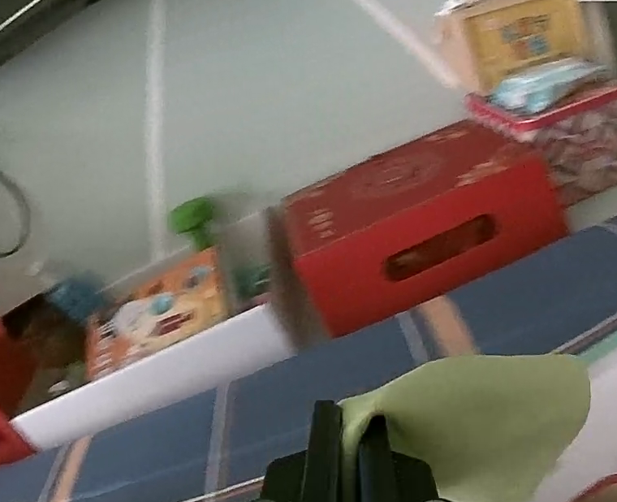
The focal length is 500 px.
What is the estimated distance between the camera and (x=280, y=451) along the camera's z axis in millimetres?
388

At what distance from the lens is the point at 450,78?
757mm

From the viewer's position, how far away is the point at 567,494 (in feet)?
0.80

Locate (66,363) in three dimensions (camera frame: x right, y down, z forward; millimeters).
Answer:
(-395, 176, 732)

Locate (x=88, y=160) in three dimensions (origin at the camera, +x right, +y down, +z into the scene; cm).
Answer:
(-36.2, -15.1, 75.6)

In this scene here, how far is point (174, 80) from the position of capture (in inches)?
28.49

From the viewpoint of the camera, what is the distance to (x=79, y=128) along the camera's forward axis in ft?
2.41

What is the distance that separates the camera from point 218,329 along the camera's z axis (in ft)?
1.76

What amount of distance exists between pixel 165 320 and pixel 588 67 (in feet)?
2.21

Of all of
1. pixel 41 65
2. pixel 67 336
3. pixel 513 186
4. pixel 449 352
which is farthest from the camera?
pixel 67 336

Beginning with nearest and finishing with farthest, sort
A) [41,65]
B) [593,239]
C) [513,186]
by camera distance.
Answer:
1. [593,239]
2. [513,186]
3. [41,65]

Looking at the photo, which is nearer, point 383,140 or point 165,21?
point 165,21

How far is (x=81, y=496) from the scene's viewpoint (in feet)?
1.43

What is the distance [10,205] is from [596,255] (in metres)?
0.87

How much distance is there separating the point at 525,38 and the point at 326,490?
2.396 ft

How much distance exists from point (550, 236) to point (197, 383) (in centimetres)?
45.8

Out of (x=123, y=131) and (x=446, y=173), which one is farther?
(x=123, y=131)

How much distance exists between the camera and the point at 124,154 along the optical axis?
0.76m

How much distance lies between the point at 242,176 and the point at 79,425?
451 mm

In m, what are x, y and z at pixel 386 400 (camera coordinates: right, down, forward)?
(0.018, 0.035, 0.112)

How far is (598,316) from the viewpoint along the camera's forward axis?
13.87 inches

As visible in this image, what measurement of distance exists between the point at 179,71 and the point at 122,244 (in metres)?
0.30

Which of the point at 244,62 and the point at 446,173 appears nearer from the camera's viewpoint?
the point at 446,173
